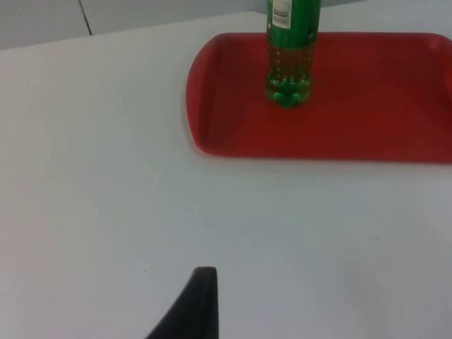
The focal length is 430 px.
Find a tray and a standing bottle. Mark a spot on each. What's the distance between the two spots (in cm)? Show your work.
Tray: pixel (339, 135), depth ≈ 54.1 cm
Standing bottle: pixel (289, 63), depth ≈ 52.9 cm
Offset in the image plane ≈ 10.6 cm
Depth offset = 54.1 - 52.9 = 1.2 cm
Straight-line distance = √(offset in the image plane² + depth offset²) = √(10.6² + 1.2²) = 10.7 cm
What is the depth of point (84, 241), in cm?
46.1
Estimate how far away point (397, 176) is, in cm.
49.9
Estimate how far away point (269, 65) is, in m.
0.552
